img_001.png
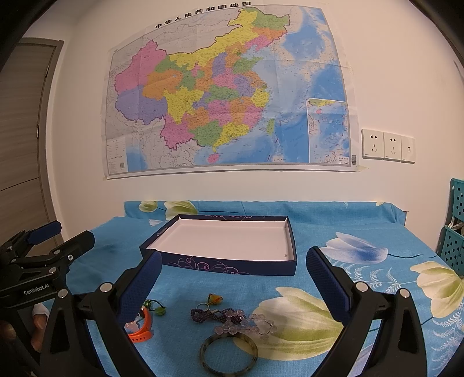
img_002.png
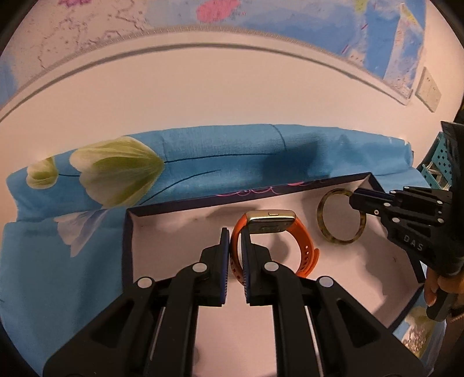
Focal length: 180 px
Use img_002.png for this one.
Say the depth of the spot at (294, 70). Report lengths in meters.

Looks like 0.163 m.

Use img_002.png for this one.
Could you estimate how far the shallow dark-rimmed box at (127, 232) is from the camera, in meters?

Its depth is about 0.122 m.

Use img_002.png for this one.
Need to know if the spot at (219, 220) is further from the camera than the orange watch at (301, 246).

yes

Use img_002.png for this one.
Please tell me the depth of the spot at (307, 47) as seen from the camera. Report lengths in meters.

Looks like 0.140 m.

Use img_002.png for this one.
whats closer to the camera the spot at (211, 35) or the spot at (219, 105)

That would be the spot at (211, 35).

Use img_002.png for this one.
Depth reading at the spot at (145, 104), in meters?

It's 0.156 m away.

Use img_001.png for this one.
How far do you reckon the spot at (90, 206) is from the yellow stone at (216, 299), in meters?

roughly 0.896 m

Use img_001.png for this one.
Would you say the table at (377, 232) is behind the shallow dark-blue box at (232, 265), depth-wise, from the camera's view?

yes

